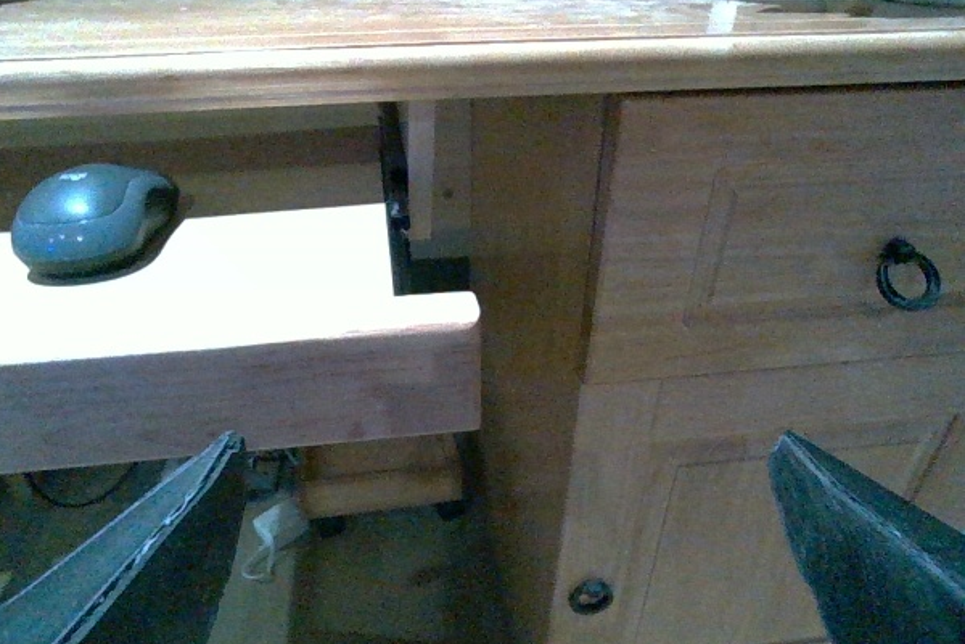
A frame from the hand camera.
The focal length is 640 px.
(1) Estimate the left/right move needed to align the gripper with the mouse at pixel x=89, y=219. Answer in mm.
Solution: left by 158
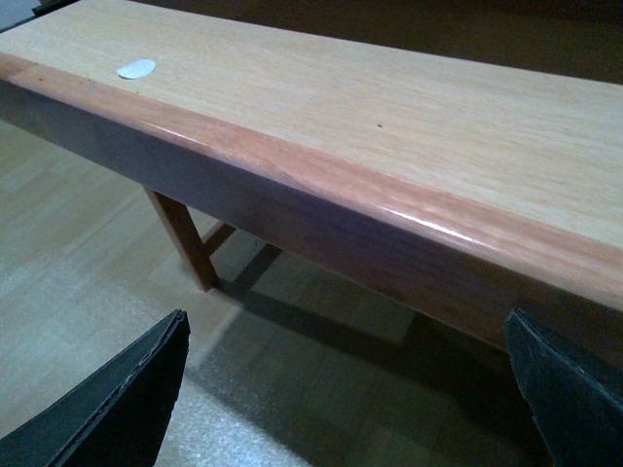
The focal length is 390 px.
(2) Estimate the left/right move needed to align the gripper with the small white disc at pixel x=137, y=68. Answer in mm.
Solution: left by 121
